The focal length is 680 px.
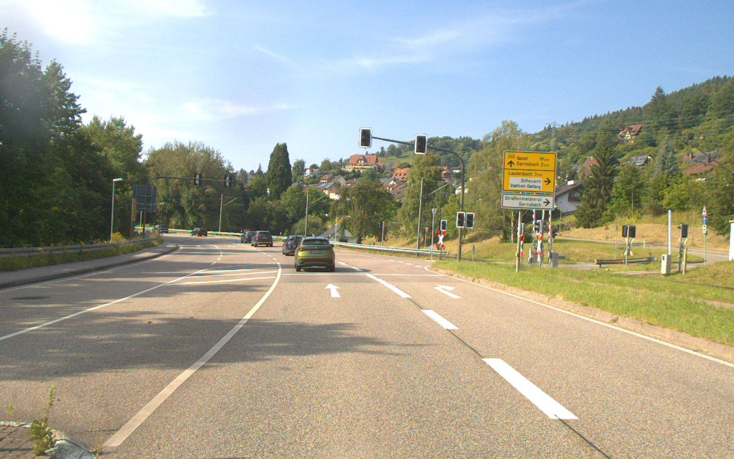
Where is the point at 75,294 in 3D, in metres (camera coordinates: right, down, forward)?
(-7.38, 1.57, 17.25)

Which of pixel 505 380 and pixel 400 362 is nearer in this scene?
pixel 505 380

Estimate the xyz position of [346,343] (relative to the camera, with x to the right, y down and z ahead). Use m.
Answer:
(-0.29, 1.54, 9.62)

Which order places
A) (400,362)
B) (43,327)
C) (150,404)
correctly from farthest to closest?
(43,327) → (400,362) → (150,404)

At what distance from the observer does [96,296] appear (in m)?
17.0

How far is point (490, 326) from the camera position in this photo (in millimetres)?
11983

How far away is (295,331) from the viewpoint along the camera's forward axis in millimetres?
10971

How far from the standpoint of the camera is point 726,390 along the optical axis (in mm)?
7043

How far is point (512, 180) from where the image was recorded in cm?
2630

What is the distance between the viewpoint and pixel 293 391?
6.64m

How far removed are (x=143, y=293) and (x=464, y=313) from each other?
8799 millimetres

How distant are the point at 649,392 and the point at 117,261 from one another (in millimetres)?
31349

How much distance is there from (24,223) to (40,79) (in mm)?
6810

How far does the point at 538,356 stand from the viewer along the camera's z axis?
901 centimetres

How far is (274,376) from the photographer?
7.37m

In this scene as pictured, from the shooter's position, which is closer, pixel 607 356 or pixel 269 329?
pixel 607 356

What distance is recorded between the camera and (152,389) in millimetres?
6619

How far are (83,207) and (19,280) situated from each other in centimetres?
4285

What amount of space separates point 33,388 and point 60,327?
4903mm

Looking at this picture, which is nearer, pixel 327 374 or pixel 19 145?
pixel 327 374

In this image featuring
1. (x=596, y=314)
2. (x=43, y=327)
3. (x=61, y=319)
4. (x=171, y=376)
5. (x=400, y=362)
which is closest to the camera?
(x=171, y=376)

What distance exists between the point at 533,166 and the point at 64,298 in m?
17.2

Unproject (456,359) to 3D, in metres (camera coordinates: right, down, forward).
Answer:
(1.14, 1.55, 8.57)
